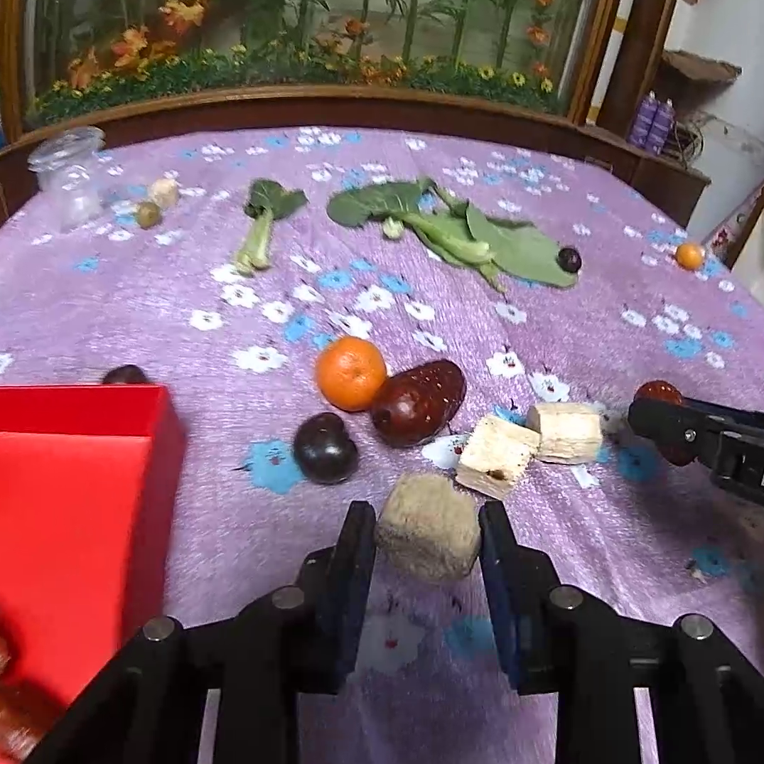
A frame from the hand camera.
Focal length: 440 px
- Which way must the small dark fruit located at x=569, y=257 move to be centred horizontally in the photo, right or left?
- Left.
- To put the lone orange located at x=690, y=256 where the small dark fruit located at x=569, y=257 is, should it go right or left in the photo?
- Left.
- which direction in depth does the lone orange located at x=690, y=256 travel to get to the large red date: farther from the camera or closer to it?
- Closer.
- If you use the large red date as a reference, is the lone orange located at x=690, y=256 on the left or the right in the photo?
- Right.
